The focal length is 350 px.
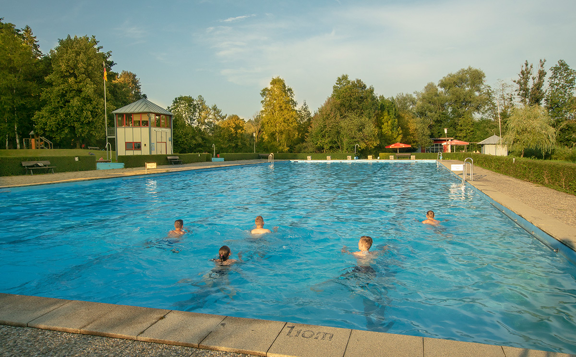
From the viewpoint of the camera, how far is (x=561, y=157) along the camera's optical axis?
24.4 metres

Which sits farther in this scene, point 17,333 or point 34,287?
point 34,287

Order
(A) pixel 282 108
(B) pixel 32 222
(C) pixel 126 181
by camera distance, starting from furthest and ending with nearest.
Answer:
(A) pixel 282 108 > (C) pixel 126 181 > (B) pixel 32 222

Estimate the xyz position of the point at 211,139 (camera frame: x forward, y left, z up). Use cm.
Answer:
(5138, 1118, 568)

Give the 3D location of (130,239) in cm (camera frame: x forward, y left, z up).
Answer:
(874, 394, -153)

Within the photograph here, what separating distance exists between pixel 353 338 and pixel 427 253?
523 cm

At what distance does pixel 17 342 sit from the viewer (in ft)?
9.58

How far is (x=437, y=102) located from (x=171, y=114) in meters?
47.8

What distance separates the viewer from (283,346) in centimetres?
279

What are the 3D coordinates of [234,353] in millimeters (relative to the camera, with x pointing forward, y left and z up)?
(2734, 422, -1373)

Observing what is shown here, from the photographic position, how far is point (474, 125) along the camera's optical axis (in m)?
60.6

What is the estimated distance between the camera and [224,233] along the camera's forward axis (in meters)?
9.22

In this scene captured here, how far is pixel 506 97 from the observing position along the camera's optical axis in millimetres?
53969

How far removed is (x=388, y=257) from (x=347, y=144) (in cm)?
4474

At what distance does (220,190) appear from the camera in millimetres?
17000

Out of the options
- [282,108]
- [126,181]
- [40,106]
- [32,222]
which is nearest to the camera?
[32,222]

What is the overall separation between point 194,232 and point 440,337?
6.70m

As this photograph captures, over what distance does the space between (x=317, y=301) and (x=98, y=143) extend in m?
58.2

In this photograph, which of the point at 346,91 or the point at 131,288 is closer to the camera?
the point at 131,288

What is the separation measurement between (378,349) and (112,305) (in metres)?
2.76

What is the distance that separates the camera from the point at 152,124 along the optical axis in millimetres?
37188

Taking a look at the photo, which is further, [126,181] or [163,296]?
[126,181]

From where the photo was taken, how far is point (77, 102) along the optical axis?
37469 mm
